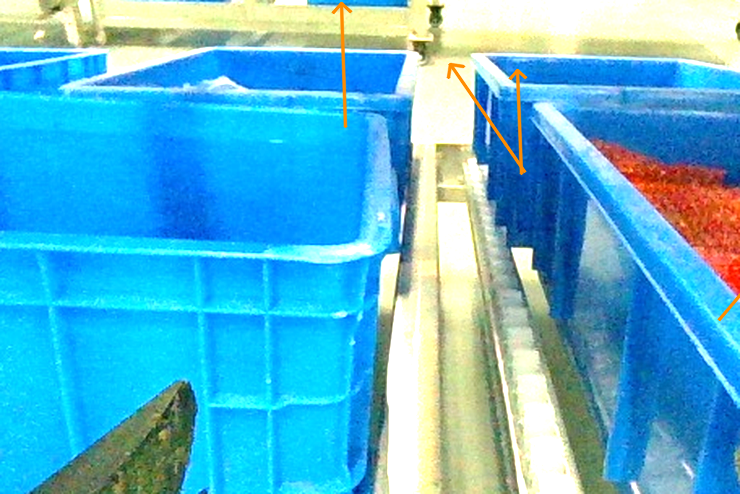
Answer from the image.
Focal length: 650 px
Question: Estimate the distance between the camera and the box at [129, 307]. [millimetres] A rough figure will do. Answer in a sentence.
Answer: The box at [129, 307] sits 272 millimetres from the camera.

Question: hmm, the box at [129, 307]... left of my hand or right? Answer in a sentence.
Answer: Compared with the jaws, the box at [129, 307] is off to the left.

